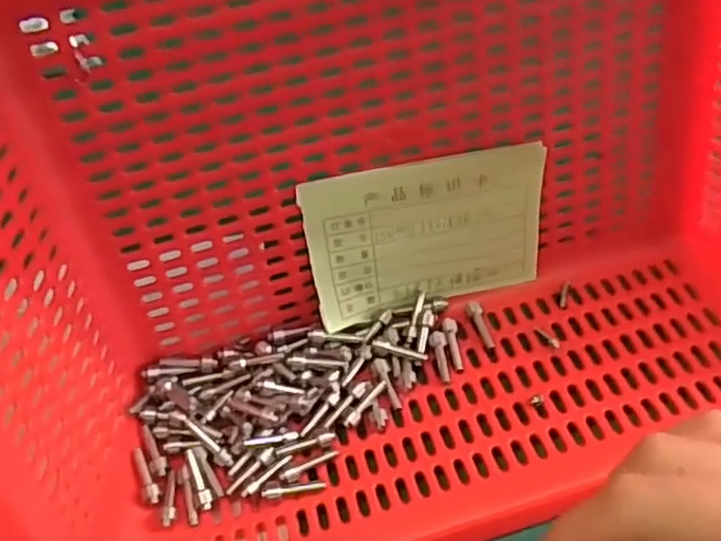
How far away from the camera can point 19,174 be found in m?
0.23

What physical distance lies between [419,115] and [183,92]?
0.09 m

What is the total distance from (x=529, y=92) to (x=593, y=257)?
0.281ft

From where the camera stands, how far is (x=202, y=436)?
0.905ft

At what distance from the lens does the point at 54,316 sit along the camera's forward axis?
23.8cm

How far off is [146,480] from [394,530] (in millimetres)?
93

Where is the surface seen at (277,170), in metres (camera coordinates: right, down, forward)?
(-0.030, -0.037, 0.266)

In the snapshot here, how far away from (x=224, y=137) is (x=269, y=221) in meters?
0.04

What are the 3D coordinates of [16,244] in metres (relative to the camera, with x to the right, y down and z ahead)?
(-0.105, -0.008, 0.222)

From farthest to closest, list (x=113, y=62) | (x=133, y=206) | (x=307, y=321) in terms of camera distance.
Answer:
(x=307, y=321) > (x=133, y=206) > (x=113, y=62)

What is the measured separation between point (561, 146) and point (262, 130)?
0.12 meters

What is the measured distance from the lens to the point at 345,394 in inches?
11.18

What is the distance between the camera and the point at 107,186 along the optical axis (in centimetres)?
25.2

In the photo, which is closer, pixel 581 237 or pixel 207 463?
pixel 207 463

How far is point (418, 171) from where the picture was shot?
10.95 inches

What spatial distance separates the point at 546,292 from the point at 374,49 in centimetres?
12.9

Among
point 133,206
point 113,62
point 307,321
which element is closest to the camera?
point 113,62

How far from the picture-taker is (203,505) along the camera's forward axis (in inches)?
10.30

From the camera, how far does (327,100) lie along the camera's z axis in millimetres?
257

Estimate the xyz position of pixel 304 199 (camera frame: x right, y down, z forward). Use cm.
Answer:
(-2.1, -2.7, 27.4)

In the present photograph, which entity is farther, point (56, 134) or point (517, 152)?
point (517, 152)

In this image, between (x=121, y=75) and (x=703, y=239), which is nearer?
(x=121, y=75)

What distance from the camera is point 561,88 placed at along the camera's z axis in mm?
274
